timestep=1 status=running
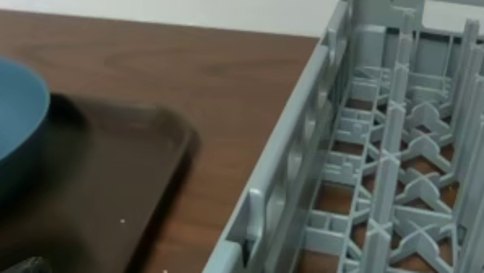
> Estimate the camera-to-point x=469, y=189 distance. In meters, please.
0.310
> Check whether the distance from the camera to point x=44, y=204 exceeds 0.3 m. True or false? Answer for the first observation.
True
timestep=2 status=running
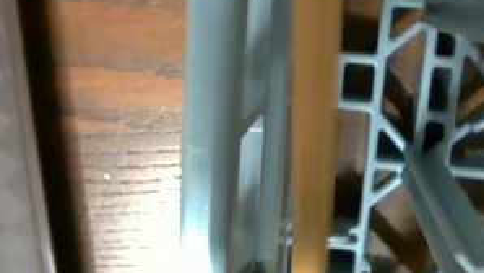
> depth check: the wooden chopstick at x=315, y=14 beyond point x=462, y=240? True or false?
False
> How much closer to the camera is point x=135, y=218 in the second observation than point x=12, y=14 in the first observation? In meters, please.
0.438
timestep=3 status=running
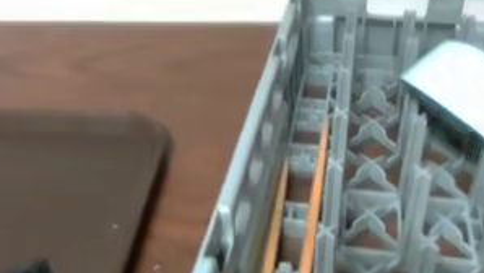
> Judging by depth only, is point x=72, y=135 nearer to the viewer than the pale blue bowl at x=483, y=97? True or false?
False
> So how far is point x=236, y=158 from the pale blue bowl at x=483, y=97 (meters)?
0.165
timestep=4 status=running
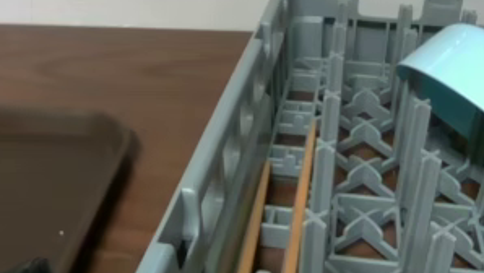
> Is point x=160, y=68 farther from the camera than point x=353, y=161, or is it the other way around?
point x=160, y=68
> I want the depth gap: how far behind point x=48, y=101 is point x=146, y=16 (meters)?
0.119
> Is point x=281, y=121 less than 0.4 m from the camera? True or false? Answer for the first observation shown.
True
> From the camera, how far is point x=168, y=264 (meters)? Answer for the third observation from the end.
0.221
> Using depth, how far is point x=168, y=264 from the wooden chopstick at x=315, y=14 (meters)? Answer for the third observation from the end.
0.162
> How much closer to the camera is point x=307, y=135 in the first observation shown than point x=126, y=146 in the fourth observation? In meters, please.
0.095
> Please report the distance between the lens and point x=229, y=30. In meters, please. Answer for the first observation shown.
0.615
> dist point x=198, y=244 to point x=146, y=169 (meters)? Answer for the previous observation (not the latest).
0.093
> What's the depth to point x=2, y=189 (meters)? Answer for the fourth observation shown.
0.384
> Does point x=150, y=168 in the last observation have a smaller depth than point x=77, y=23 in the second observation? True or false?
False
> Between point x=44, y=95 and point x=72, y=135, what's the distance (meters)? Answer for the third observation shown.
0.079
